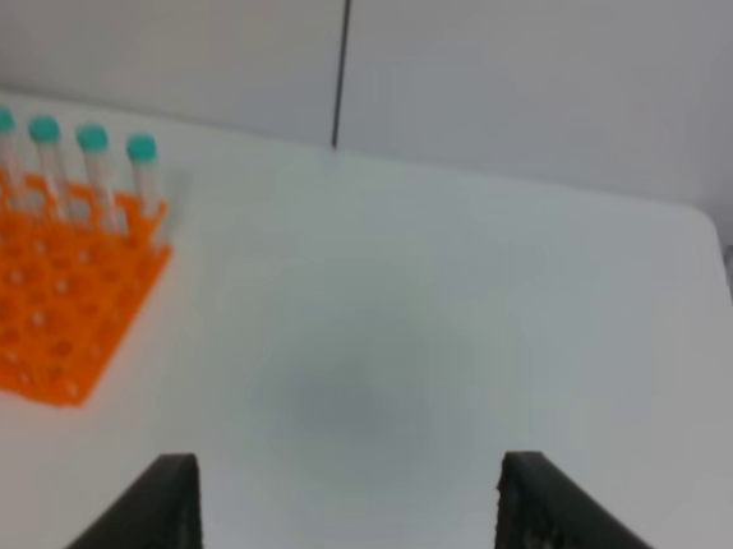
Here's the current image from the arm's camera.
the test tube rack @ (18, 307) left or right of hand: left
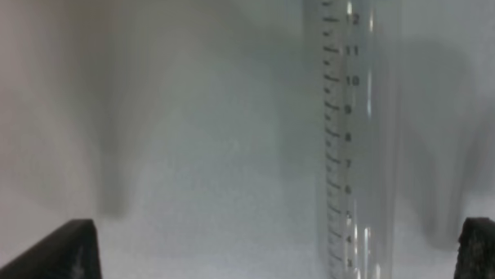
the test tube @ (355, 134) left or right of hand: right
